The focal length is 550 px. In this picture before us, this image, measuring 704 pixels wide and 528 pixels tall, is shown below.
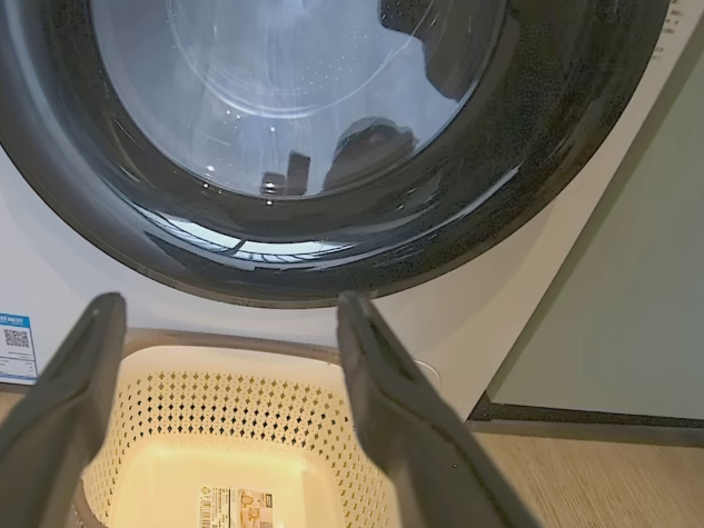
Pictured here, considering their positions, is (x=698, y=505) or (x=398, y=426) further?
(x=698, y=505)

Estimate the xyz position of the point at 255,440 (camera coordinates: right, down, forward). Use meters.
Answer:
(-0.112, 0.206, 0.637)

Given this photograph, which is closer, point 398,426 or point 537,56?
point 398,426

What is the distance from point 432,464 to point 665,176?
0.520m

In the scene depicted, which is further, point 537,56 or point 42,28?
point 537,56

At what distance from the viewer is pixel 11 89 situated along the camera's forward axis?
0.347 meters

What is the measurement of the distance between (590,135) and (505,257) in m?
0.152

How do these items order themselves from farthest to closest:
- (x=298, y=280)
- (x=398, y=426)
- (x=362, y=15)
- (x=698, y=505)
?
(x=698, y=505) > (x=298, y=280) > (x=362, y=15) > (x=398, y=426)

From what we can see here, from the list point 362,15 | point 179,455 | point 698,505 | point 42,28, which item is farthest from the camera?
point 698,505

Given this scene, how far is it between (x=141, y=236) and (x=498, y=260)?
32.9 cm

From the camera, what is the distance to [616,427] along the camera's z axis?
2.597 ft

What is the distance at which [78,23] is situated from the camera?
35.9 centimetres

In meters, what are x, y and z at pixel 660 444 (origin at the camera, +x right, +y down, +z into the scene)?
(0.411, 0.244, 0.842)

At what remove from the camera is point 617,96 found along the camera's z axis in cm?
41.0

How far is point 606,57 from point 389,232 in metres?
0.196

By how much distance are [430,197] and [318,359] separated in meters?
0.225

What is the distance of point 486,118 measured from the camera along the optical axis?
0.430 m

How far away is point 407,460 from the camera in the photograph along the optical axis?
7.1 cm

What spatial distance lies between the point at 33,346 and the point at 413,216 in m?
0.431

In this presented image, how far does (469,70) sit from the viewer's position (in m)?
0.415

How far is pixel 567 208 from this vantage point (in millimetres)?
521

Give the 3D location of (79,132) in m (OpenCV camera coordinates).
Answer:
(-0.209, -0.101, 0.389)

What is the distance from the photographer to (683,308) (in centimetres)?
62.7
